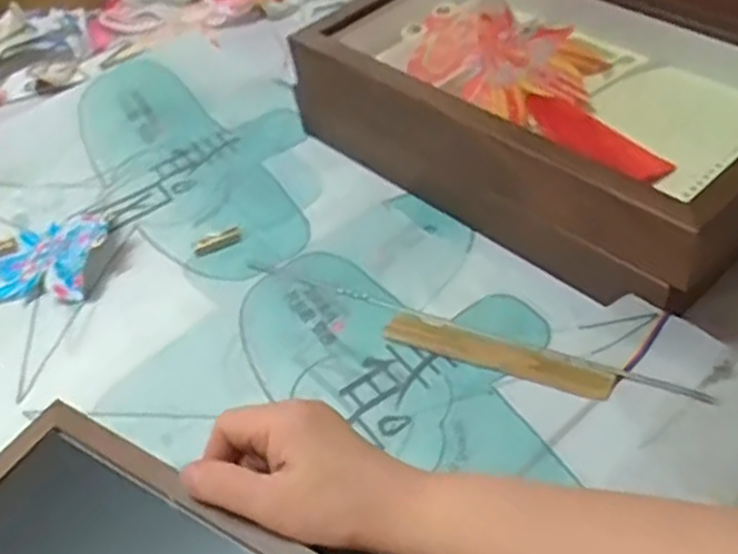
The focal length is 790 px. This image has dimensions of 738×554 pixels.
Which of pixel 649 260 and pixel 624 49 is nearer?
pixel 649 260

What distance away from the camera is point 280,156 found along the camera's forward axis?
66.6cm

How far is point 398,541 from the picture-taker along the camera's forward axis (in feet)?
1.154

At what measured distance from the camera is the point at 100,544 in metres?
0.390

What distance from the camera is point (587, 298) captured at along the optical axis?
1.637 feet

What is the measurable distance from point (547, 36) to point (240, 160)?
26.4 centimetres

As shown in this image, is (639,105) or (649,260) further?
(639,105)

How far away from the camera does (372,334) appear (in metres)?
0.511

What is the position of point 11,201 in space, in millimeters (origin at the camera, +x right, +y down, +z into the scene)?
(-289, -60, 676)

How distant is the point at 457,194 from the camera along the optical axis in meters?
0.554

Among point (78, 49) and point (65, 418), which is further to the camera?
point (78, 49)

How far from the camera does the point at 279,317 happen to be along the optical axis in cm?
53.5

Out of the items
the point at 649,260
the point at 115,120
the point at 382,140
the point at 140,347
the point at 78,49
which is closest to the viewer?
the point at 649,260

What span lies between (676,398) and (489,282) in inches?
5.81

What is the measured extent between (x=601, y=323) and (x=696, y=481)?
10.9 cm

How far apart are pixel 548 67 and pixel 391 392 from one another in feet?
0.880

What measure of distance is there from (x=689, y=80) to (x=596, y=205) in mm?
161

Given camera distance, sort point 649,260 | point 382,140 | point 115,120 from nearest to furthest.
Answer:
point 649,260 < point 382,140 < point 115,120

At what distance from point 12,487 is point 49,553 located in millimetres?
46

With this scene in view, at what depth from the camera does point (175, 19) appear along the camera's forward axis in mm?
874

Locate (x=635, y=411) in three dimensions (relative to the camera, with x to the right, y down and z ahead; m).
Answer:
(0.152, 0.076, 0.440)

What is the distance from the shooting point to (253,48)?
0.764m

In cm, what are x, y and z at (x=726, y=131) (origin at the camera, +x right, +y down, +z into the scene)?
(25.0, -10.2, 54.4)
